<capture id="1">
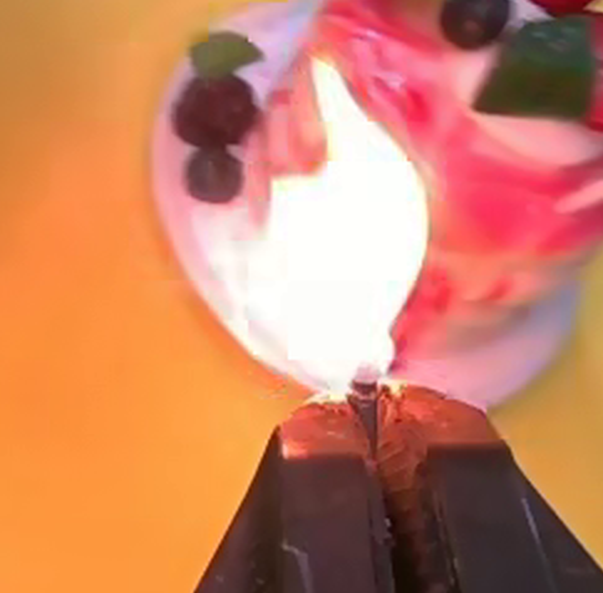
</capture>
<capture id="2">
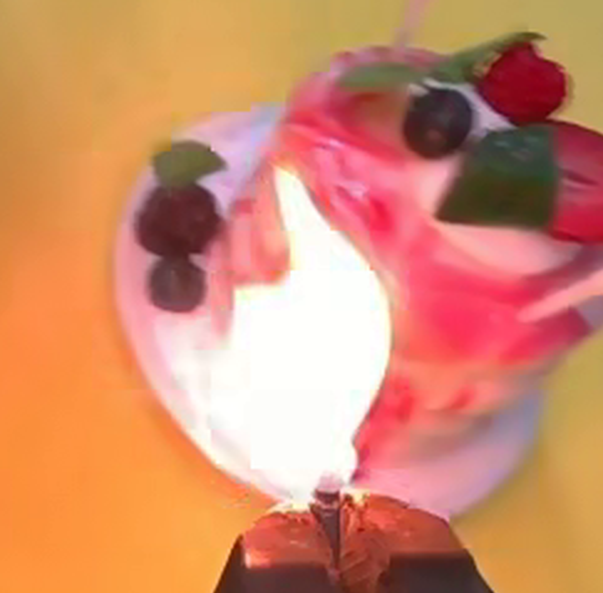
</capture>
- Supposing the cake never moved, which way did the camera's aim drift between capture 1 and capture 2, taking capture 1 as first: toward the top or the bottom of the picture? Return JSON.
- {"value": "the top"}
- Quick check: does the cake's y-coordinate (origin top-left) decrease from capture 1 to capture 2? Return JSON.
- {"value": "no"}
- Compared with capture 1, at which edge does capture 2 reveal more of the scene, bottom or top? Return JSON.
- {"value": "top"}
